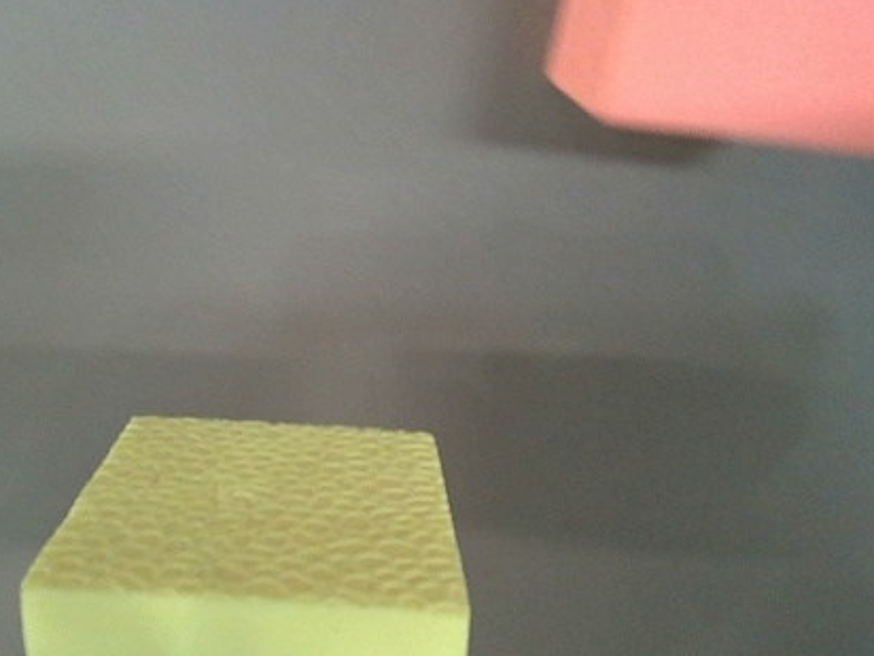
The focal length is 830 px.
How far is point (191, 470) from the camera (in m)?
0.141
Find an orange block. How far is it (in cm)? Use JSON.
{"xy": [773, 1], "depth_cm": 15.4}
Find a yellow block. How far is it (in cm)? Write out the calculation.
Position in the image: (247, 610)
Opposite edges: (26, 647), (465, 647)
Size in pixels = 465 - 26 = 439 px
Real size ≈ 5.9 cm
Distance from the camera = focal length · real size / size in pixels = 830 · 5.9 / 439 = 11.2 cm
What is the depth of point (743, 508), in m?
0.281
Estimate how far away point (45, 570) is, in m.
0.111
